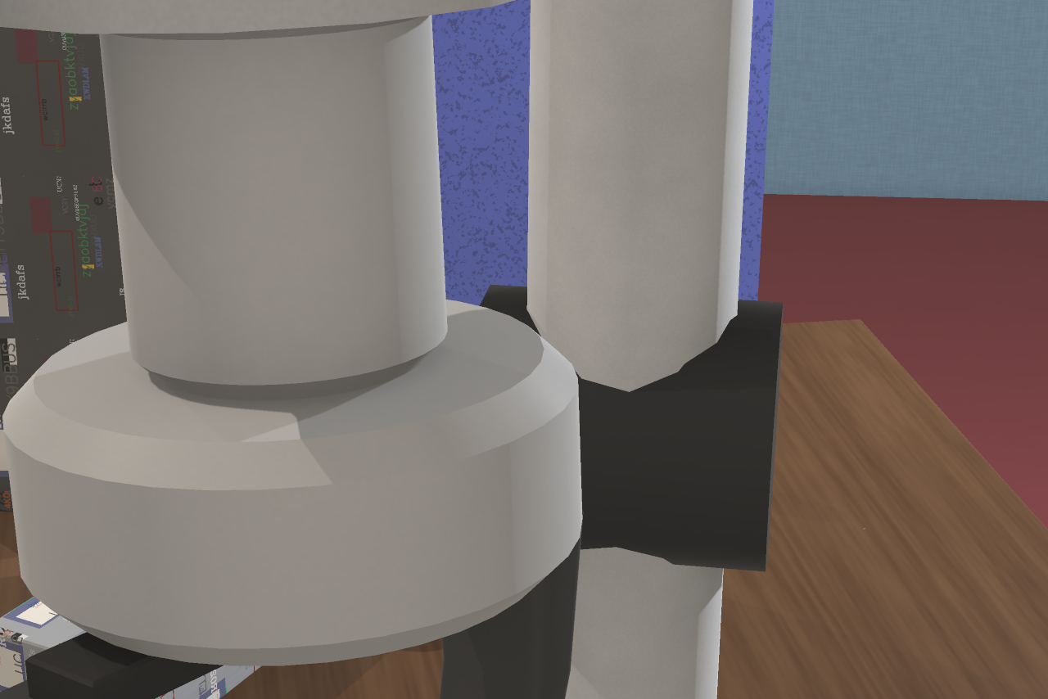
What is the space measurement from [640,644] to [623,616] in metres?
0.01

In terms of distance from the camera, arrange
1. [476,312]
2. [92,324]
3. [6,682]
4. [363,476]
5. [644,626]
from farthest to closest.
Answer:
[92,324]
[6,682]
[644,626]
[476,312]
[363,476]

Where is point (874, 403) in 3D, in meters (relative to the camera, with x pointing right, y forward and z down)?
(0.216, 1.250, 0.034)

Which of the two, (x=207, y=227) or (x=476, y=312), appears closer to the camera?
(x=207, y=227)

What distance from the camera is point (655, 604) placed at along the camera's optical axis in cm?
72.1

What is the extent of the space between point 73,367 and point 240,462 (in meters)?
0.04

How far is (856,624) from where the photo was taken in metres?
1.00

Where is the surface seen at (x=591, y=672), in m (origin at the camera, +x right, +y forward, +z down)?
(0.024, 0.733, 0.117)

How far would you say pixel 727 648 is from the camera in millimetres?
973

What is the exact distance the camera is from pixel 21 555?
0.869 feet

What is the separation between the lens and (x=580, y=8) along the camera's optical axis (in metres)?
0.65

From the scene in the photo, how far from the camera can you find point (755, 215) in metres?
1.65

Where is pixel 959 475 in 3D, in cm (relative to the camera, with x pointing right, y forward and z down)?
(24.8, 115.5, 7.2)

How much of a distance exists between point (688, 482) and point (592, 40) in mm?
152

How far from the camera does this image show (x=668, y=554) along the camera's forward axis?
0.71 m

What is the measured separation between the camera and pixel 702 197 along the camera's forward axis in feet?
2.20

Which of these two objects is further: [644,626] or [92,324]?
[92,324]

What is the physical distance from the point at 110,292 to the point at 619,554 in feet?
1.42

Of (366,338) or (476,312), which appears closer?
(366,338)

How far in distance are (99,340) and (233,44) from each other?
6.2cm

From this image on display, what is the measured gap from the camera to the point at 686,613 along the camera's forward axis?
28.71 inches

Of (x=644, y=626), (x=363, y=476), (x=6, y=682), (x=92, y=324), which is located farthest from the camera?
(x=92, y=324)
